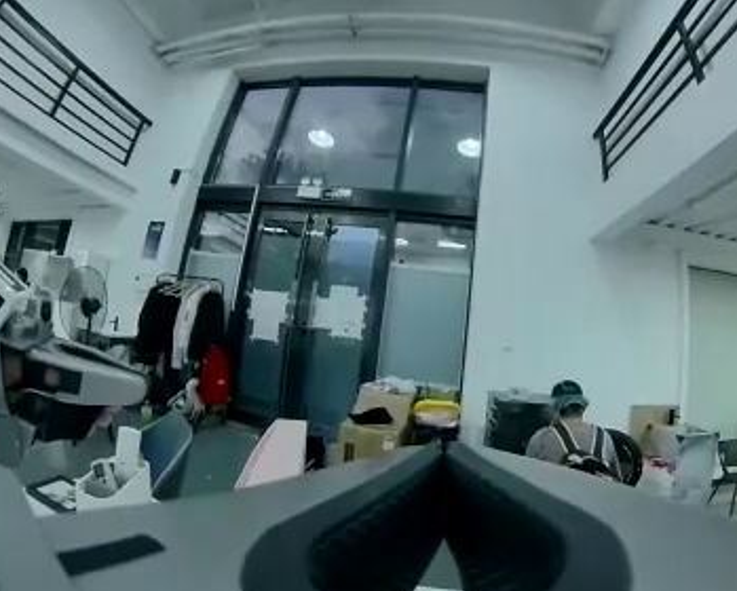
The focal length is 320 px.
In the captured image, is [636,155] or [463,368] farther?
[463,368]

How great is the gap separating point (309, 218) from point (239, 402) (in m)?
2.240

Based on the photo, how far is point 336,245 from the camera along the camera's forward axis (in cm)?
359.7

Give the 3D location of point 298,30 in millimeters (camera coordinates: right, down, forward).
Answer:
(-1085, -3415, 3546)

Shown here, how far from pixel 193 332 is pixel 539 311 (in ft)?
11.130

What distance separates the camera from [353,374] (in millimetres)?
3358

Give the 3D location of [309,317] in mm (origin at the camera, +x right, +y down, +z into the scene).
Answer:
(-649, 240, 3551)

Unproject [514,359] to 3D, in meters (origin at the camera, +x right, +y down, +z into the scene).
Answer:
(1.325, 0.610, 2.702)

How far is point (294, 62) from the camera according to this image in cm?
384.4

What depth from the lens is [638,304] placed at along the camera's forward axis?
2452 millimetres

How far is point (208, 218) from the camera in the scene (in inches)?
161.50

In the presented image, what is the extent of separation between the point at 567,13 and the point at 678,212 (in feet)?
9.126

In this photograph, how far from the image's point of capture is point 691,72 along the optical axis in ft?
3.898

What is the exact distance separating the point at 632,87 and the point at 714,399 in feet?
11.498

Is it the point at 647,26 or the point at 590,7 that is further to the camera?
the point at 590,7

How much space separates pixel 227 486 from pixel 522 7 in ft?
18.381

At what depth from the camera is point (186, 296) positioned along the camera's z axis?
3250 millimetres

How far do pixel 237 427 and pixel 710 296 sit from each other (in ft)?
18.320

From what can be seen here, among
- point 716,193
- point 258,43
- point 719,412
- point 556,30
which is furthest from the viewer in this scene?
point 258,43

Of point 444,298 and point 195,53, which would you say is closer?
point 444,298

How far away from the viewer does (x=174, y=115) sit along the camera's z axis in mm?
4129

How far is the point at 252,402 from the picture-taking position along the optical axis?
3569 mm

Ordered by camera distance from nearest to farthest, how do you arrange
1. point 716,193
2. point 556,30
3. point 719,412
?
point 716,193 → point 719,412 → point 556,30
